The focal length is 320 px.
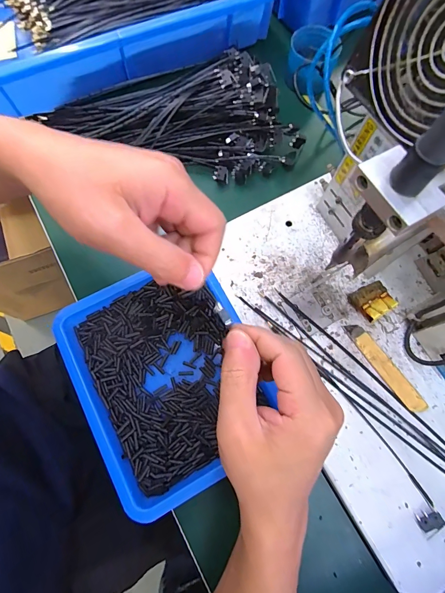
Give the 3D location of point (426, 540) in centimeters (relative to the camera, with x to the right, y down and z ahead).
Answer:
(17.7, 21.2, 28.1)

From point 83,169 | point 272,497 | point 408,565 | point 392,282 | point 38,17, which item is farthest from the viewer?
point 38,17

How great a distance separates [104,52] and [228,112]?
0.167 metres

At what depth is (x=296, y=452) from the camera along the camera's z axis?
0.191 meters

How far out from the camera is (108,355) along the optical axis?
13.03 inches

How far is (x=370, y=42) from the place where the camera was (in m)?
0.226

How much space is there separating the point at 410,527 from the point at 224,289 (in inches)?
10.84

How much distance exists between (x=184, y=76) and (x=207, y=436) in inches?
17.52

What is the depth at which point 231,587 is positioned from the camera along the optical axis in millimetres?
230

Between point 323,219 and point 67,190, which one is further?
point 323,219

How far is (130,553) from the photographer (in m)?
0.398

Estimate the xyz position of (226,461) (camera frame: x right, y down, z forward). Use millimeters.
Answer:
(2, 104, 204)

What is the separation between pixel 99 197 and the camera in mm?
176

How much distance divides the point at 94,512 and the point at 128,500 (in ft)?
0.546

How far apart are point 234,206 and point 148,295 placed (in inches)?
6.53

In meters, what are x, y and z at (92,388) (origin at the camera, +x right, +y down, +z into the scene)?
(-0.130, 0.092, 0.323)

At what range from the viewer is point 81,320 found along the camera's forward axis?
13.59 inches

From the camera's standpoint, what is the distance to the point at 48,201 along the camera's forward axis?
0.592ft

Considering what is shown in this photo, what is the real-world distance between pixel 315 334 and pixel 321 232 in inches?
4.81

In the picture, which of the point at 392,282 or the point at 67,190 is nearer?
the point at 67,190

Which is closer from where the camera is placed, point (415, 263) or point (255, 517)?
point (255, 517)

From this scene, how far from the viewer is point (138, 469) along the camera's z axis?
30.2 centimetres

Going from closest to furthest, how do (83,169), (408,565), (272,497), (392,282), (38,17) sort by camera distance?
(83,169) → (272,497) → (408,565) → (392,282) → (38,17)
